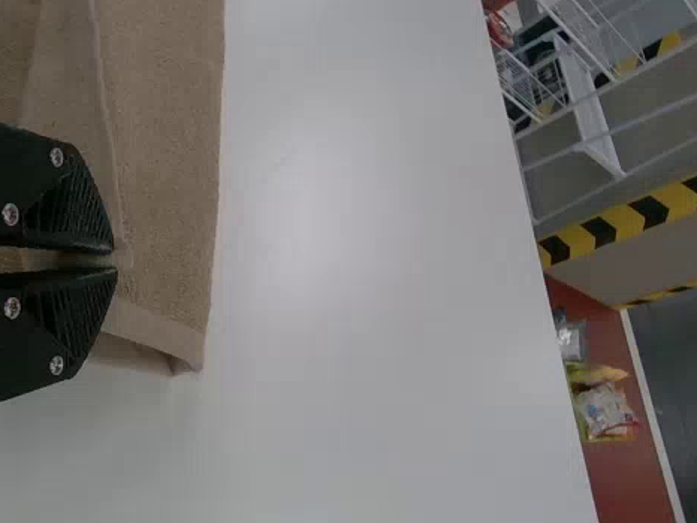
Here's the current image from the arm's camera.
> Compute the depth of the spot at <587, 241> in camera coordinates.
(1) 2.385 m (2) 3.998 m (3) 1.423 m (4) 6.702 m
(1) 2.385 m
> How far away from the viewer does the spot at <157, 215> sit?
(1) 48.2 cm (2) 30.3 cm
(2) 30.3 cm
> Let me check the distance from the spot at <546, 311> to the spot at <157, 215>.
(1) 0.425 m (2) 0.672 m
(1) 0.425 m
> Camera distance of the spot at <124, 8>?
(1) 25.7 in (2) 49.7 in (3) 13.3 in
(3) 13.3 in
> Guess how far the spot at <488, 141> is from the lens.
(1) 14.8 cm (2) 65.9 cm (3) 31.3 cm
(2) 65.9 cm
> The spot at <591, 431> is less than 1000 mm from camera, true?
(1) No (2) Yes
(1) No
